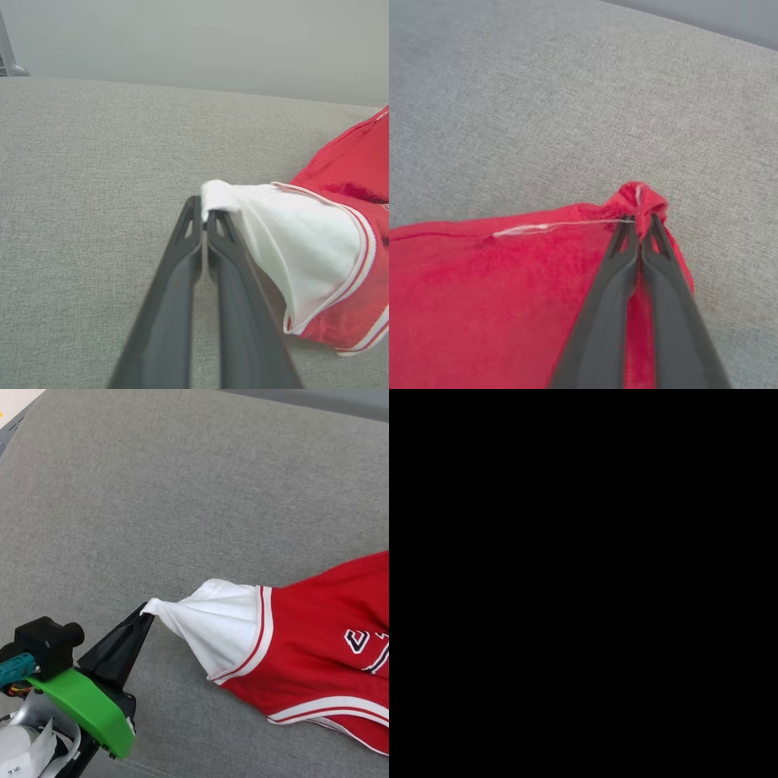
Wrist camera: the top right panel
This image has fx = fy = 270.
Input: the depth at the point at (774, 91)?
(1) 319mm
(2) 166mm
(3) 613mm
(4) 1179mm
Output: (2) 166mm
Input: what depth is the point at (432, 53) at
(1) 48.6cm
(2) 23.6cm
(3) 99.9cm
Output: (2) 23.6cm
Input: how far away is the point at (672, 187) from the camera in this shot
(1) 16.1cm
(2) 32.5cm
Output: (1) 16.1cm
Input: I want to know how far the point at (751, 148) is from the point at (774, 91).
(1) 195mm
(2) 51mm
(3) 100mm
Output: (2) 51mm
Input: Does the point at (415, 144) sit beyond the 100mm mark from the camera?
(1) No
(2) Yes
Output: (2) Yes
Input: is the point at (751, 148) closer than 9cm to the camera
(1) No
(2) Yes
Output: (1) No
